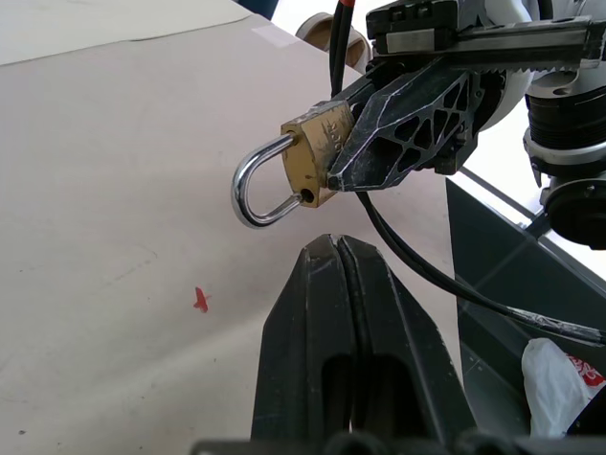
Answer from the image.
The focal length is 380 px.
(1) What is the direct line distance between the surface at (x=46, y=52) and the padlock located at (x=320, y=157) (cm)? Round it. Tell me briefly.
Solution: roughly 32 centimetres
(2) Let me know how far beyond the padlock located at (x=320, y=157) the surface at (x=119, y=400) sits along the viewing direction. Answer in cm. Round it. Answer in a sentence.
Solution: The surface at (x=119, y=400) is 5 centimetres farther back.
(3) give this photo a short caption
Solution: robot gripper holding an open padlock
(4) Need the closer of the surface at (x=46, y=52) and the surface at (x=559, y=364) to the camera. Tell me briefly.
Solution: Closer: the surface at (x=46, y=52)
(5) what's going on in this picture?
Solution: a robot gripper is holding an open brass padlock over a pale table, with another black gripper's closed fingers in the foreground.
